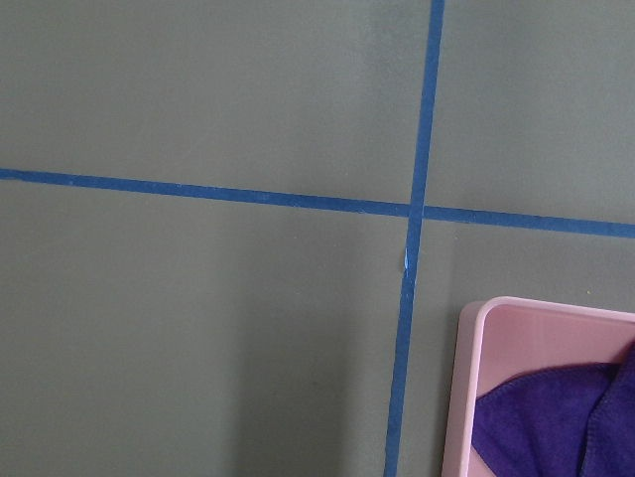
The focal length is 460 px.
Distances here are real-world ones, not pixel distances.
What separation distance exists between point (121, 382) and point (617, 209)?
1.327 feet

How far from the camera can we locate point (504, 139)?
0.346 meters

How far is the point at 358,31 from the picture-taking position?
365mm

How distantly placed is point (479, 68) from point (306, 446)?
319 millimetres

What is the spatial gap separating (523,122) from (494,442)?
235mm

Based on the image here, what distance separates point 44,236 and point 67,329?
8.2 centimetres

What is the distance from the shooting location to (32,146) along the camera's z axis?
39.6cm

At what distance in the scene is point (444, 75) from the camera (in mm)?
354

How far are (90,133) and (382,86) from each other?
9.74 inches

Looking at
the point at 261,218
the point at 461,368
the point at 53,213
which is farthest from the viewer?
the point at 53,213

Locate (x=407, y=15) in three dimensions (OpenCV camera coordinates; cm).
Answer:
(7.0, -17.4, 36.1)

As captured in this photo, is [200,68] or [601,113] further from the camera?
[200,68]

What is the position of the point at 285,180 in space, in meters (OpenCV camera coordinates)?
(-0.027, -0.045, 0.366)

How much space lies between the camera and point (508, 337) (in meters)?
0.335

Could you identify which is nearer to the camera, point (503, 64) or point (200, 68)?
point (503, 64)

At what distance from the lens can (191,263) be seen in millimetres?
372

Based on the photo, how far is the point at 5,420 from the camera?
384 mm

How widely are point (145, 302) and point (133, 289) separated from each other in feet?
0.049

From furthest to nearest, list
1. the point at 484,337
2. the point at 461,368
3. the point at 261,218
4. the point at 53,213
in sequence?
the point at 53,213, the point at 261,218, the point at 484,337, the point at 461,368

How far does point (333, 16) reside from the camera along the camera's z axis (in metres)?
0.368

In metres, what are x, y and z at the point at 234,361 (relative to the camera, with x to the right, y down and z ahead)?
(-0.066, 0.098, 0.363)

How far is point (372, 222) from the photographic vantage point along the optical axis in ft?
1.165

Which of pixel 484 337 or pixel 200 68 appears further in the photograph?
pixel 200 68
